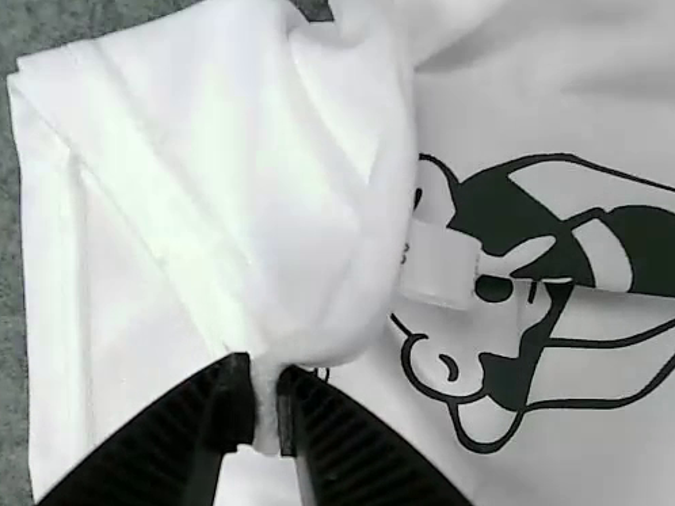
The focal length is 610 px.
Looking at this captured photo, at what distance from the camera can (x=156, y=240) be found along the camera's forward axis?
0.16 meters

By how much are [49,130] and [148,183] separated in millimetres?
29

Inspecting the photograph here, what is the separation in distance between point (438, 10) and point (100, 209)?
0.329 ft

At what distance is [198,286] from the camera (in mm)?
160

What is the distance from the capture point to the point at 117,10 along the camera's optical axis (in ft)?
0.52

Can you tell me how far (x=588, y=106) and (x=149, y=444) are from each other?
13.7cm

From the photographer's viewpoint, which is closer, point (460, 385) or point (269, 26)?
point (269, 26)

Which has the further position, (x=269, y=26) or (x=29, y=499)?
(x=29, y=499)

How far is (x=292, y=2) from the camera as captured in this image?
16.1cm

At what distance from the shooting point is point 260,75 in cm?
15.2

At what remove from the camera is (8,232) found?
16.2 cm

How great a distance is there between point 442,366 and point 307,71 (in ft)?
0.29

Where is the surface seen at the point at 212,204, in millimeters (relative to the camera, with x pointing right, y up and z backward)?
(-32, 13, -157)

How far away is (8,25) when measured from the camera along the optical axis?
15.5cm

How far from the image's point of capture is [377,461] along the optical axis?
0.10m

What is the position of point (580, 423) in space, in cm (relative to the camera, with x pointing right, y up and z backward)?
(6.9, -4.9, -18.2)

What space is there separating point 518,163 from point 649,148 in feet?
0.11

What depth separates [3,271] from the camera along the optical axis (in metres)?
0.16

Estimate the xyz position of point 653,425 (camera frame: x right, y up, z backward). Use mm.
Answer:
(90, -49, -184)

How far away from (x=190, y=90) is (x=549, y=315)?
11.5 centimetres
